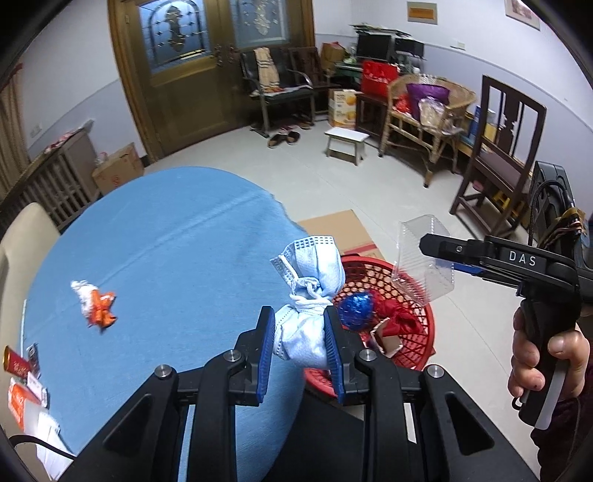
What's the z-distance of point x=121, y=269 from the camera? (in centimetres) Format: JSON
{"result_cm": 34.8}

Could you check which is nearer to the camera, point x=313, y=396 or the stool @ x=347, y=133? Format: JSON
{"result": "point x=313, y=396"}

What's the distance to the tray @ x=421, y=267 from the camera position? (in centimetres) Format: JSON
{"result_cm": 17.3}

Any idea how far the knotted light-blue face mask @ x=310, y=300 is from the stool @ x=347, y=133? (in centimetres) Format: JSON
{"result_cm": 171.7}

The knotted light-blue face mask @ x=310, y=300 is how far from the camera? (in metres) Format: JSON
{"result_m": 0.125}

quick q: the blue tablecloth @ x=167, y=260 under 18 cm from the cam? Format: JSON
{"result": false}

